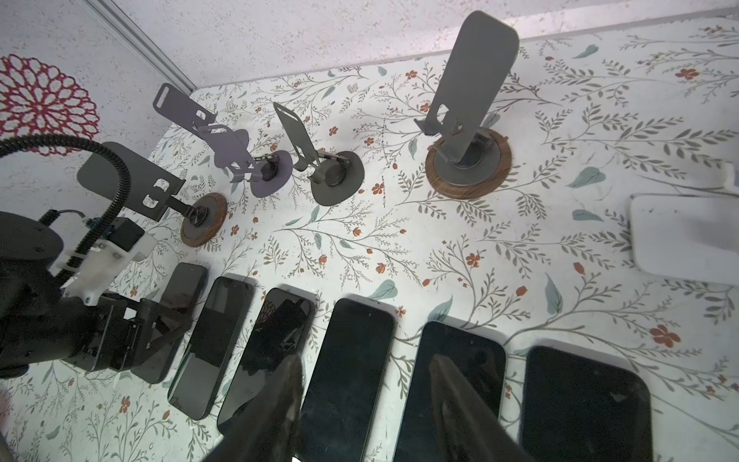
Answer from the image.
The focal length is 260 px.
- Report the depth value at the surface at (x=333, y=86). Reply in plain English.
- 46.3 cm, roughly.
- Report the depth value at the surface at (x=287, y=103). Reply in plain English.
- 49.4 cm, roughly.
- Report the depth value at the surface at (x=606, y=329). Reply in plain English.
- 20.2 cm, roughly.
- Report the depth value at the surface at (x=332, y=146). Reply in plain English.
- 40.0 cm, roughly.
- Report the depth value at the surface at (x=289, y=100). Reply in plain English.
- 49.6 cm, roughly.
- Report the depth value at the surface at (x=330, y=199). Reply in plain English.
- 35.6 cm, roughly.
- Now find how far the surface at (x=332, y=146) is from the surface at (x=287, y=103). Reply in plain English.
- Looks like 17.0 cm.
